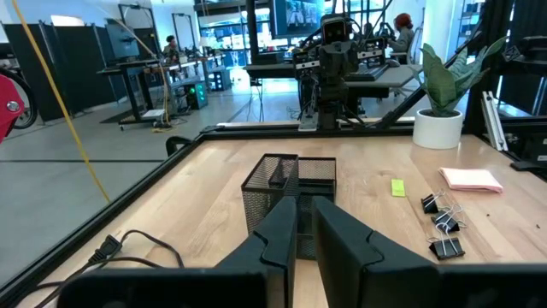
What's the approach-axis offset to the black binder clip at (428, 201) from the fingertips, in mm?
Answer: 276 millimetres
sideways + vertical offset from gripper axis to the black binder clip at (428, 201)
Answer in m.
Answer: 0.222 metres right, 0.152 metres down
